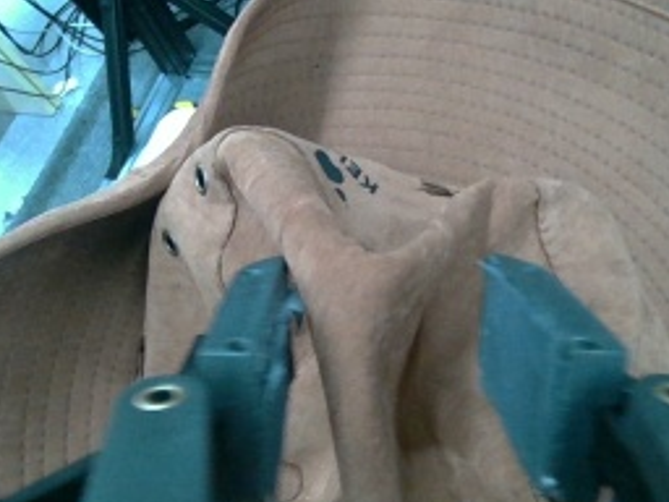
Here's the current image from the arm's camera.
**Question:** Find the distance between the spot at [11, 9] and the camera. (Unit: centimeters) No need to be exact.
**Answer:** 145 cm

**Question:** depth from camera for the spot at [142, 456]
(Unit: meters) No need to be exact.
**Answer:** 0.06 m

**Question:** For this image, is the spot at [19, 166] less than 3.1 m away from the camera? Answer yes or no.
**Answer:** Yes

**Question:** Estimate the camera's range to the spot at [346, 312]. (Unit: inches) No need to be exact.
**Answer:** 4 in

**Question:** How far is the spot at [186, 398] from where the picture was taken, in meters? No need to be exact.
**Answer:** 0.07 m

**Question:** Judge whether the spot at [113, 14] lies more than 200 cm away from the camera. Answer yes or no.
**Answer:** No

